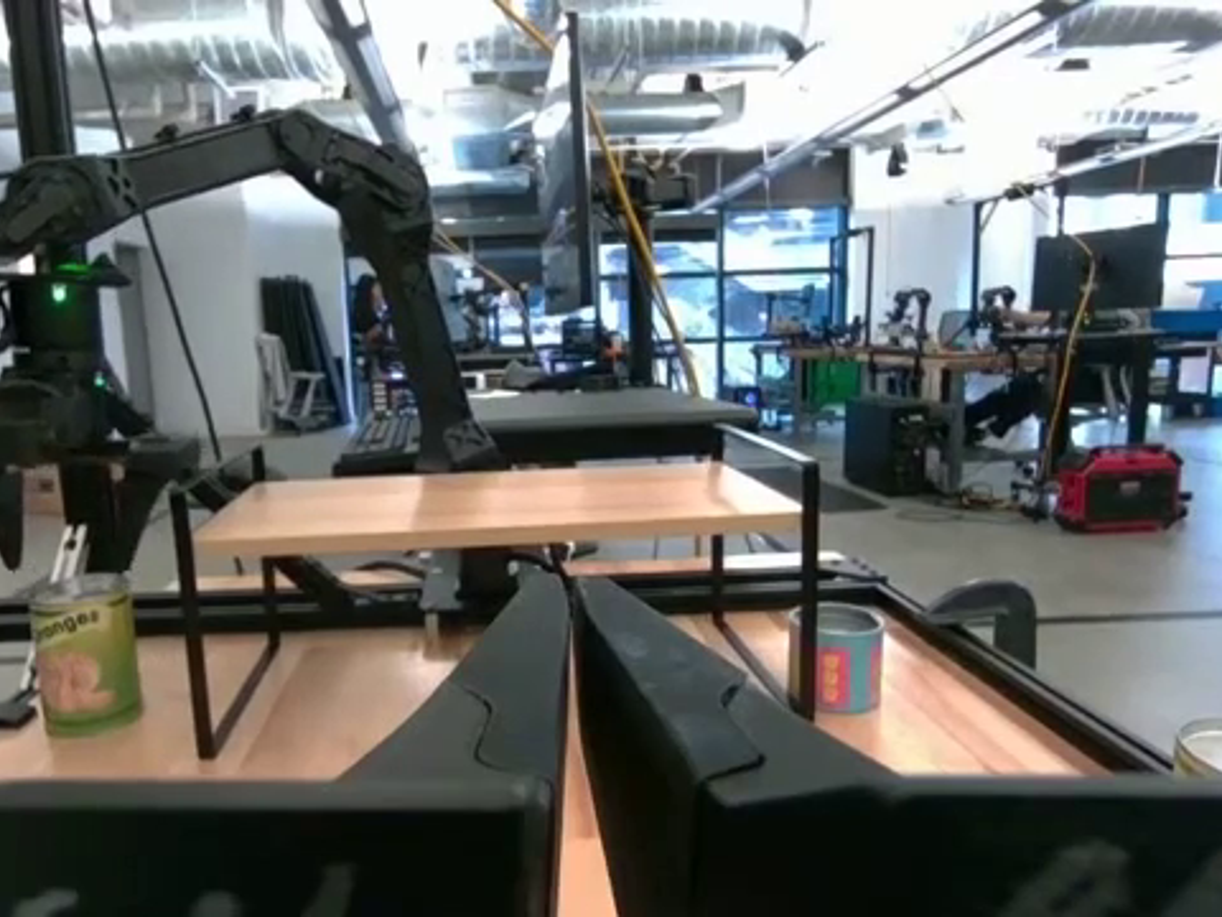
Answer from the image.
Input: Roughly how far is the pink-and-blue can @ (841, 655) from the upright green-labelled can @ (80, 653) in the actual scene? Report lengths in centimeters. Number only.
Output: 52
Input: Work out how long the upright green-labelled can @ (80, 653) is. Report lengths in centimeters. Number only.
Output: 11
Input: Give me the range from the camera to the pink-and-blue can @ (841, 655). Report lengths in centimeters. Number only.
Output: 56
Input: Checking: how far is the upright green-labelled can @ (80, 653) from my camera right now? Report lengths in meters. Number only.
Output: 0.57
